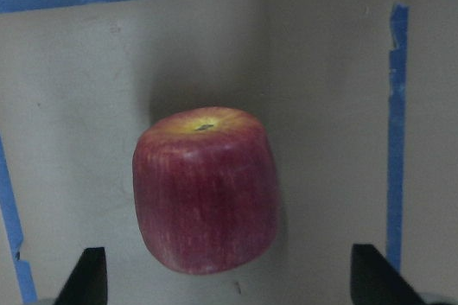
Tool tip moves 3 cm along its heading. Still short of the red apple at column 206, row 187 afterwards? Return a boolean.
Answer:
False
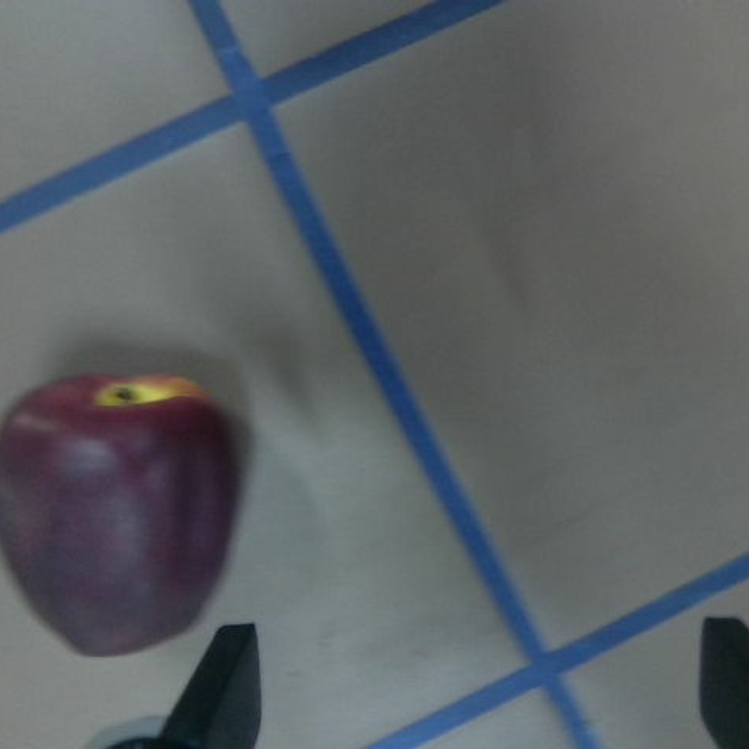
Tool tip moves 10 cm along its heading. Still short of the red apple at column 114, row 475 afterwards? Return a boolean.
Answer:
False
